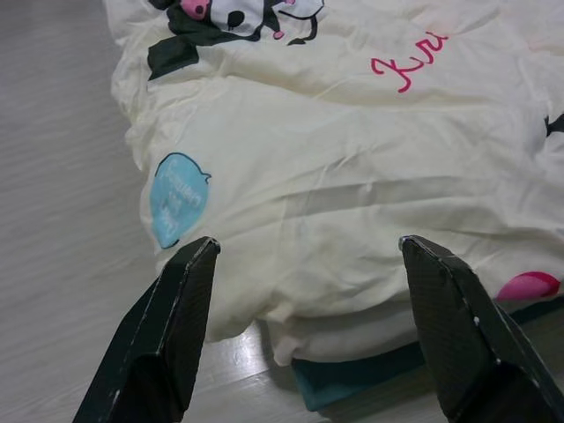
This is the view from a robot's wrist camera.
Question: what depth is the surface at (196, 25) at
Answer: about 40.9 centimetres

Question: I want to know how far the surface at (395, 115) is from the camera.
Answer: about 30.7 centimetres

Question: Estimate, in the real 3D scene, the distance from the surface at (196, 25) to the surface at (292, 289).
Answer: about 32.2 centimetres

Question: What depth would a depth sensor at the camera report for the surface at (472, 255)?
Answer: about 27.0 centimetres

